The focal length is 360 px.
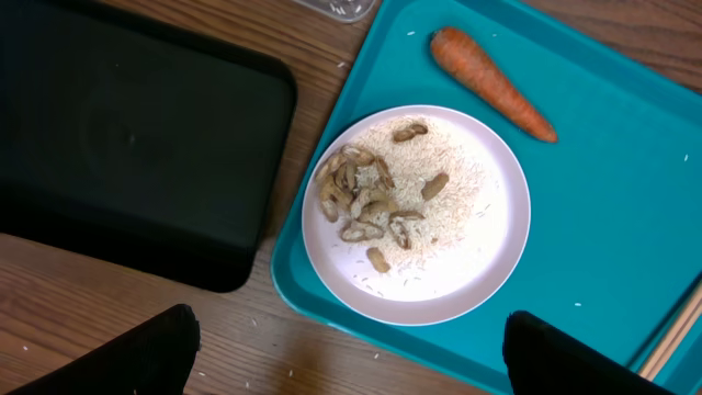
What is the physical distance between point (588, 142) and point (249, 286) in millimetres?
322

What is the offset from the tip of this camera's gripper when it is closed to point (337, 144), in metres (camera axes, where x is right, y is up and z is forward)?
(-0.011, 0.076, 0.186)

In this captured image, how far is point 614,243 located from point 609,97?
0.421 feet

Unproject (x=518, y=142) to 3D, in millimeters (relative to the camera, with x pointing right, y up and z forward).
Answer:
(139, 47, 298)

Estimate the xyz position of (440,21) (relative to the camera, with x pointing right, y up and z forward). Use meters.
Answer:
(0.069, 0.139, 0.278)

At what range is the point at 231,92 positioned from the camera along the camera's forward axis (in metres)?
0.288

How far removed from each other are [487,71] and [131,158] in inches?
11.63

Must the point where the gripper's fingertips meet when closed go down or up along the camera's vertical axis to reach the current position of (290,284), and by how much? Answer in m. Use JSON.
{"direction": "down", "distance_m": 0.043}

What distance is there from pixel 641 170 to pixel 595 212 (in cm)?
5.1

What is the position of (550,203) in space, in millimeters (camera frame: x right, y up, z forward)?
(173, -4, 309)

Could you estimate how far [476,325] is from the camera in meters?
0.333

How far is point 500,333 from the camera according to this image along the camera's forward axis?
0.335 m

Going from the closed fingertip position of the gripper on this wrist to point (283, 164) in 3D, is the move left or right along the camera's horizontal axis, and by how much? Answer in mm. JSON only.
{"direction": "left", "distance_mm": 58}

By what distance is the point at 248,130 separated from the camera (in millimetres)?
294

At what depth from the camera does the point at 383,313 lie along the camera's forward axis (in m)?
0.314

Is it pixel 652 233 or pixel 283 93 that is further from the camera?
pixel 652 233

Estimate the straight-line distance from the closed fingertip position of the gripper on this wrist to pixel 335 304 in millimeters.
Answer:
240

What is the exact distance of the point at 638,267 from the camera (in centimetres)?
32.0

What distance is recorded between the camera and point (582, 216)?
1.022ft

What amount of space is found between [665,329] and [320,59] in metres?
0.399

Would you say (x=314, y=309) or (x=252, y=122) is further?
(x=314, y=309)

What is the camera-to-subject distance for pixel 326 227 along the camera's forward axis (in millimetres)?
304

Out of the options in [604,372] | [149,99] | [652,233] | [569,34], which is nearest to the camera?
[604,372]

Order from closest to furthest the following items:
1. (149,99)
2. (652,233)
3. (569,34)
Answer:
(569,34) → (149,99) → (652,233)

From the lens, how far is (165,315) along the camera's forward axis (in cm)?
8.4

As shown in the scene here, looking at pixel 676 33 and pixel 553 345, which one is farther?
pixel 676 33

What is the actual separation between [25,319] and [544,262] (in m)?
0.483
